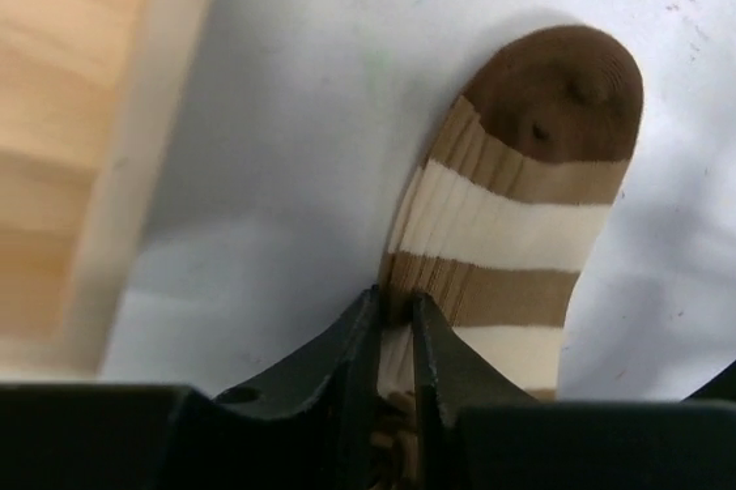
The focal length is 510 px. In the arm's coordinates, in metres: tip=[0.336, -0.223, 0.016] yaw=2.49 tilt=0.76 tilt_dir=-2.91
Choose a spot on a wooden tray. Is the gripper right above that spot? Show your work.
Wooden tray: pixel (106, 1)
Spot straight below the gripper: (396, 301)
Error right in the image ≈ -0.061 m
Error up in the image ≈ 0.077 m
Image right, in the arm's axes = (cos(yaw), sin(yaw)) = (cos(2.49), sin(2.49)) = (-0.795, 0.606)
Image up, in the arm's axes = (-sin(yaw), cos(yaw)) = (-0.606, -0.795)
Move = error right × image right + error up × image up = -0.061 × (-0.795, 0.606) + 0.077 × (-0.606, -0.795) = (0.002, -0.098) m
New position = tip + move = (0.336, -0.223) + (0.002, -0.098) = (0.338, -0.321) m
Length of the move = √(0.002² + (-0.098)²) = 0.098 m
Lined up (within 0.02 m)? 0.098 ≥ 0.02, so no
